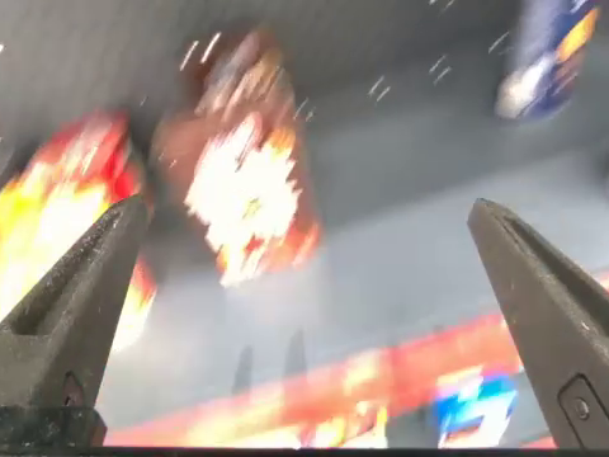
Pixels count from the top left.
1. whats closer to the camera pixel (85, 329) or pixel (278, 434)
pixel (85, 329)
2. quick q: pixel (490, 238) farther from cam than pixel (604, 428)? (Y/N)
Y
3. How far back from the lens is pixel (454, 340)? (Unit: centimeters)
28.9 centimeters
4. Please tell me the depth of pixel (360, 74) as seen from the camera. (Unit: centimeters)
47.3 centimeters
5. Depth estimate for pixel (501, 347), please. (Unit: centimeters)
29.8 centimeters
